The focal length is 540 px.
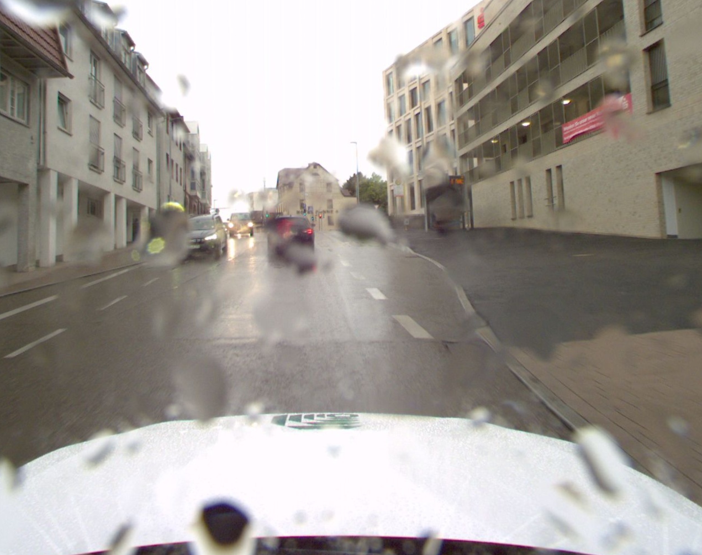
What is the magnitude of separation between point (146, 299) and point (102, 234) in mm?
18943

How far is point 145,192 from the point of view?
94.4ft

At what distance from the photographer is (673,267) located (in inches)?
452

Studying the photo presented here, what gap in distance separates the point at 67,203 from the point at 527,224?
903 inches

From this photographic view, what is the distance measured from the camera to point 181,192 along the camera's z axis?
1609 inches

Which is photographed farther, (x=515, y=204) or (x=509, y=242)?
(x=515, y=204)

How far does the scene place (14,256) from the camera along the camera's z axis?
1761 centimetres

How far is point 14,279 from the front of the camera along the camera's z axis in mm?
13716

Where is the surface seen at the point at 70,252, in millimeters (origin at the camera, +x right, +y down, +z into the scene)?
(-10241, -900, 18744)

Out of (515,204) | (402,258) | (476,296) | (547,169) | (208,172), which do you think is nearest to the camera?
(476,296)

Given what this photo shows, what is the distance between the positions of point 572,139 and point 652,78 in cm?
543

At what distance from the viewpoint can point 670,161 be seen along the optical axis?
18.9m

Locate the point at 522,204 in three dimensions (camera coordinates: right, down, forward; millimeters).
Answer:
(9432, -4164, 30578)

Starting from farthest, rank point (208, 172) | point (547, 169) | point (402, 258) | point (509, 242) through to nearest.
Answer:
1. point (208, 172)
2. point (547, 169)
3. point (509, 242)
4. point (402, 258)

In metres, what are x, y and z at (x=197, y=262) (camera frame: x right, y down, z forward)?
(-5.16, -0.53, 17.53)

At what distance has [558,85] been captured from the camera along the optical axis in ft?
82.9

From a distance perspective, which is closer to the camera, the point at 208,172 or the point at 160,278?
the point at 160,278

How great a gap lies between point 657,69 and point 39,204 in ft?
71.4

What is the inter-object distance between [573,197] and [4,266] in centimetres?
2334

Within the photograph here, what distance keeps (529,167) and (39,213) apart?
2358 centimetres

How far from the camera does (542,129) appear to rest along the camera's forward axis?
1079 inches

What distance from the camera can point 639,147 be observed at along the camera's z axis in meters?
20.4

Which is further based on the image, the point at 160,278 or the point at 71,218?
the point at 71,218
